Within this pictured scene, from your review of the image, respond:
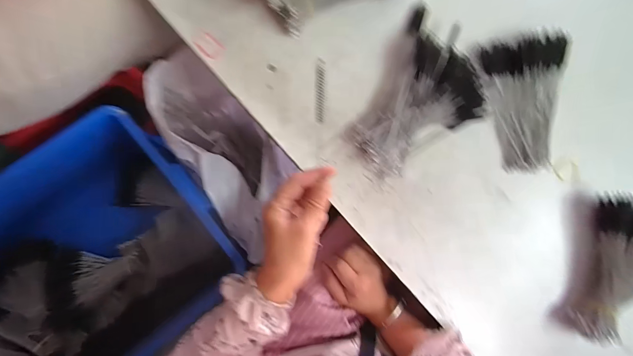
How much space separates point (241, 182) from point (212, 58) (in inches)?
11.43

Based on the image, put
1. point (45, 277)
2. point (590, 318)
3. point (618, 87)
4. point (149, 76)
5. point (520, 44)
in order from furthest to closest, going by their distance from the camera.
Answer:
point (45, 277)
point (618, 87)
point (149, 76)
point (520, 44)
point (590, 318)

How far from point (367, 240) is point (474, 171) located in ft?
0.644

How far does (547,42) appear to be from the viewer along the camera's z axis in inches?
17.65

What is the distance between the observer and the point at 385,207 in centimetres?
41.9

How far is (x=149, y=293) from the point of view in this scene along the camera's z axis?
687 millimetres

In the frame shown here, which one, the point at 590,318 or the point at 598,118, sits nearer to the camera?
the point at 590,318

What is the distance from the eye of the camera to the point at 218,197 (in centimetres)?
61.9

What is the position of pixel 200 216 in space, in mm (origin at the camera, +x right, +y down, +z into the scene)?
(-220, 72, 566)

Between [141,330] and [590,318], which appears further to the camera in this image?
[141,330]

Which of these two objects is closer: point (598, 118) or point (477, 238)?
point (477, 238)

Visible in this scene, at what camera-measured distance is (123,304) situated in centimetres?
68.7

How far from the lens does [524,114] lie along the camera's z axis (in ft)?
1.483

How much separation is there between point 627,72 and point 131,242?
1118mm

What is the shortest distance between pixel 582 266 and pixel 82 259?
96.0cm

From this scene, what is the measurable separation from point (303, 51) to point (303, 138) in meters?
0.127

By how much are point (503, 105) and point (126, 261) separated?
0.829 meters

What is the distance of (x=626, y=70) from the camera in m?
0.576

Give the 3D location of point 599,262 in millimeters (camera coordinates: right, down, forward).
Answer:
(402, 120, 425)

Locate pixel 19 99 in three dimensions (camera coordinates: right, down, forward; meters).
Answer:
(-0.478, -0.126, 0.481)

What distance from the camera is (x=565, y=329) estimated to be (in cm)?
41.7

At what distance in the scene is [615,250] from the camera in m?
0.416

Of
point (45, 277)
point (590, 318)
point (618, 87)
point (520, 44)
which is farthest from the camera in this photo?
point (45, 277)
